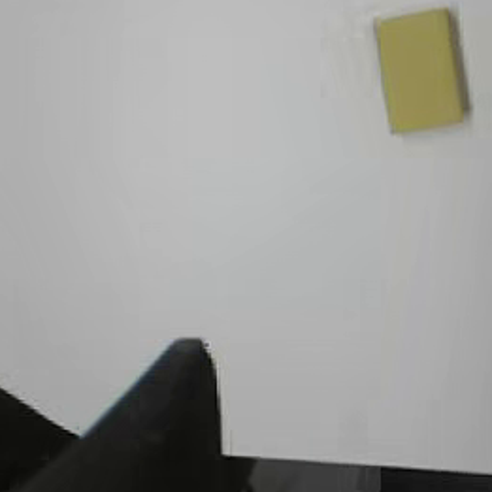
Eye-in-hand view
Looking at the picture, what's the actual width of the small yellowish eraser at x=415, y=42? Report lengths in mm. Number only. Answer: 20
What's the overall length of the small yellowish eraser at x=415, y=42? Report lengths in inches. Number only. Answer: 1.2
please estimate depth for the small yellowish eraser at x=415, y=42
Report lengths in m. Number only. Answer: 0.244
